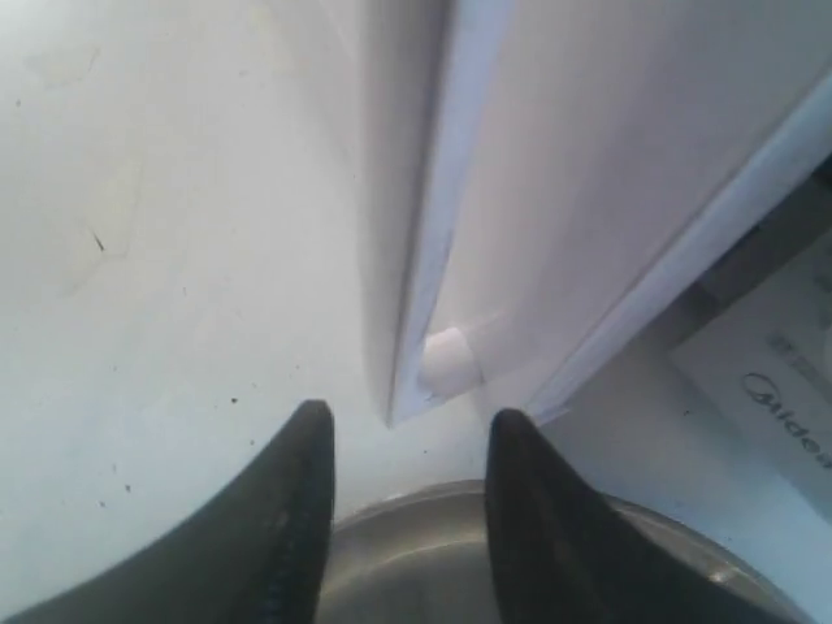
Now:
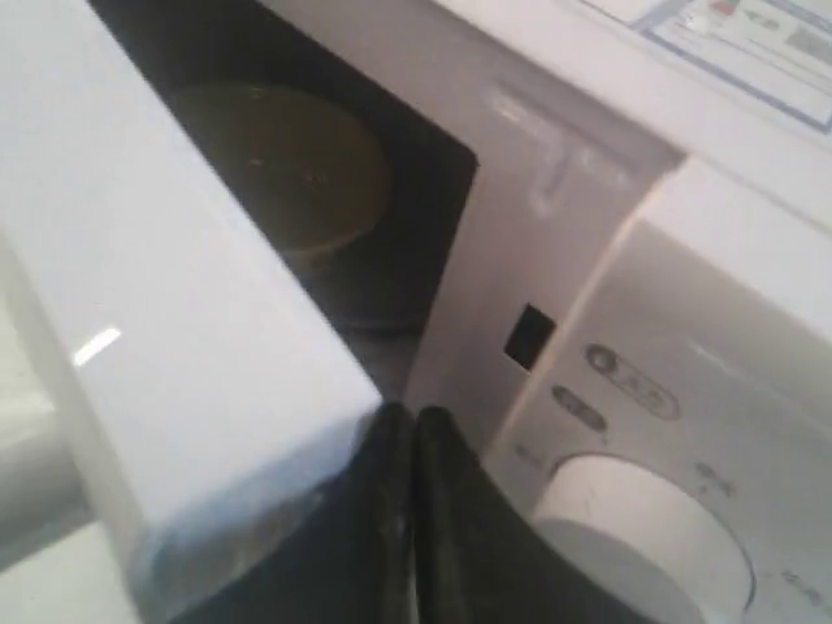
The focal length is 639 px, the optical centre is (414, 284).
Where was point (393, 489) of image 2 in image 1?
on the gripper
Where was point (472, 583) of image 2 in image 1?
on the gripper
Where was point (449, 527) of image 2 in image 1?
on the gripper
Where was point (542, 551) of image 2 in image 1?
on the gripper
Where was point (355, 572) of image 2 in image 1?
on the gripper
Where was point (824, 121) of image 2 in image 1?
out of view
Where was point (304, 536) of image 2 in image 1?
on the gripper
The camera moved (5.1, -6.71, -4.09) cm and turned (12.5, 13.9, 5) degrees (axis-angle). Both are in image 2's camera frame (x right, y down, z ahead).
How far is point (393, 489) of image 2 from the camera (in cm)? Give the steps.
In image 1: it moves with the camera, so can't triangulate
Depth by eye: about 8.6 cm
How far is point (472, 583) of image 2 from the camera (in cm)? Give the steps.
In image 1: it moves with the camera, so can't triangulate
Depth by eye: about 6.5 cm
